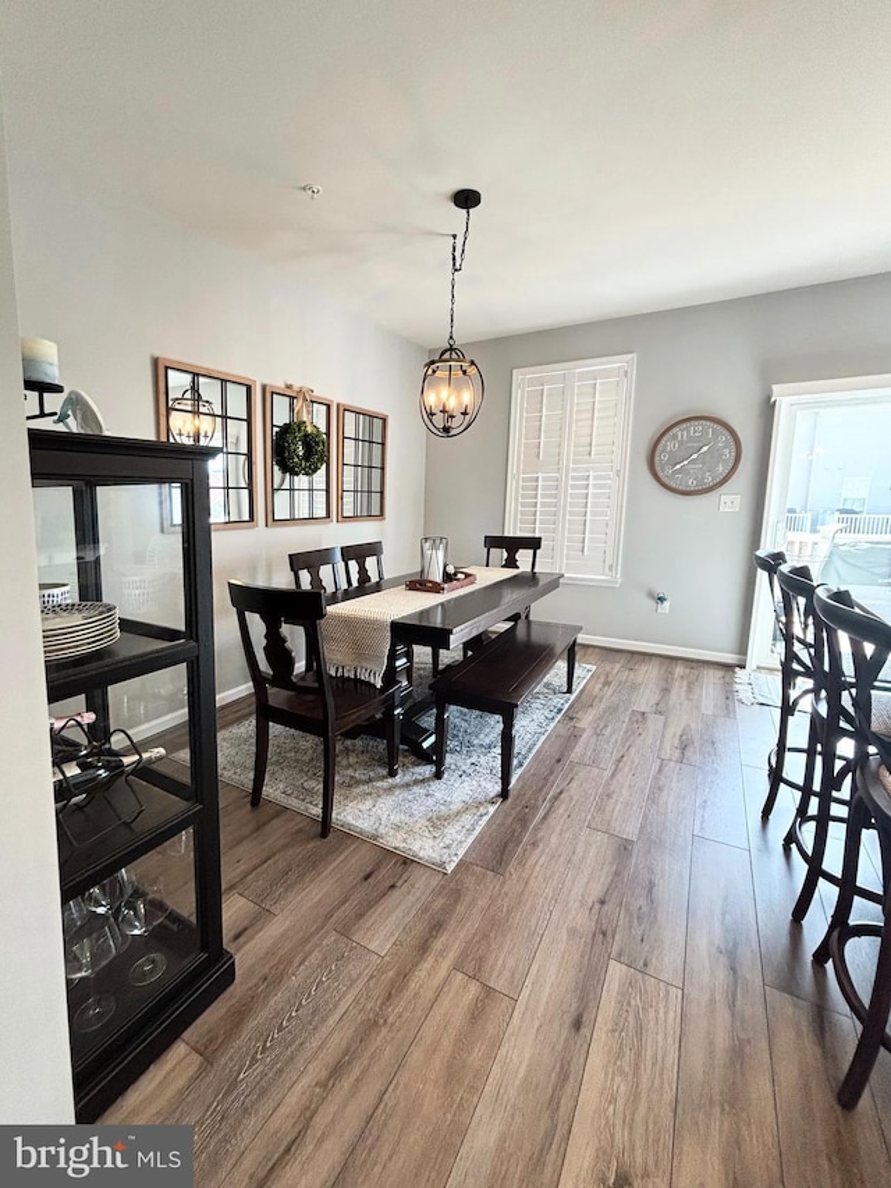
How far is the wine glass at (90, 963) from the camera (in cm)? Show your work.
Opposite edges: (93, 918), (92, 1030)
Actual span ~ 26.6 cm
Span in pixels = sqrt((93 - 92)**2 + (1030 - 918)**2) = 112 px
Focal length ~ 520 px
Depth = focal length * actual span / span in pixels = 520 * 26.6 / 112 = 123.5 cm
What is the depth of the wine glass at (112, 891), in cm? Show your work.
Opposite edges: (86, 908), (133, 878)
Actual span ~ 14.2 cm
Span in pixels = sqrt((133 - 86)**2 + (908 - 878)**2) = 56 px
Depth = focal length * actual span / span in pixels = 520 * 14.2 / 56 = 131.9 cm
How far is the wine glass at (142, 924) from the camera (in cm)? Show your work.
Opposite edges: (143, 888), (138, 987)
Actual span ~ 26.1 cm
Span in pixels = sqrt((143 - 138)**2 + (987 - 888)**2) = 99 px
Depth = focal length * actual span / span in pixels = 520 * 26.1 / 99 = 137.1 cm
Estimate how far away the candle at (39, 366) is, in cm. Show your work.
Opposite edges: (43, 338), (43, 387)
Actual span ~ 10.3 cm
Span in pixels = 387 - 338 = 49 px
Depth = focal length * actual span / span in pixels = 520 * 10.3 / 49 = 109.3 cm
